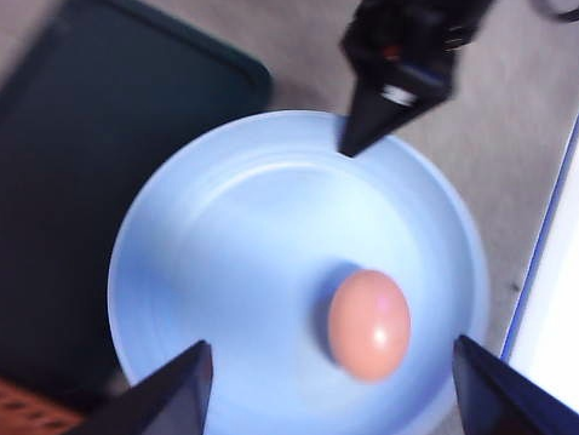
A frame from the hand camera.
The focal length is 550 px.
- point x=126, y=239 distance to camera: 30.9 centimetres
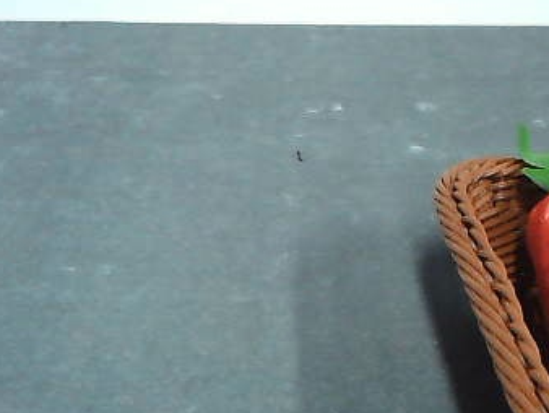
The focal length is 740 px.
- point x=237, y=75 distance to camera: 61.6 centimetres
